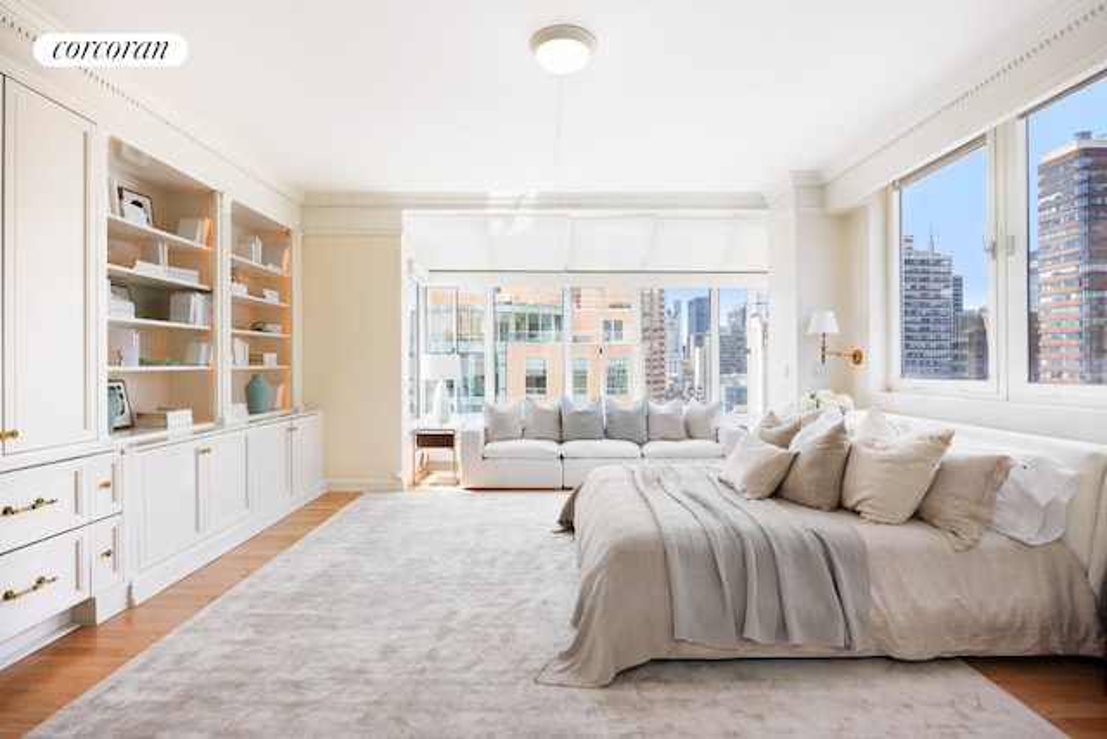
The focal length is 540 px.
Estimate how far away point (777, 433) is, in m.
3.131
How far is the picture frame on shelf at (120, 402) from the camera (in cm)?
327.1
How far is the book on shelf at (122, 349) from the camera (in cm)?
322.3
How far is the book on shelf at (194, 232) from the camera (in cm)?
367.4
